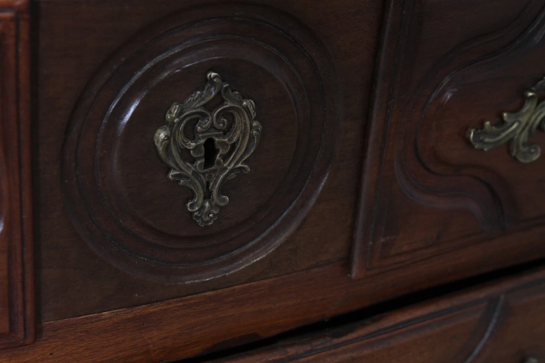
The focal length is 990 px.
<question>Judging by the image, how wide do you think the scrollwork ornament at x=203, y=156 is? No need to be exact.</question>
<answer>around 60 mm</answer>
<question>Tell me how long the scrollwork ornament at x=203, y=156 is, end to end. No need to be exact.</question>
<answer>around 90 mm</answer>
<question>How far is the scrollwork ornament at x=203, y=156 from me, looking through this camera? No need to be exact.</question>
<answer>around 606 mm</answer>
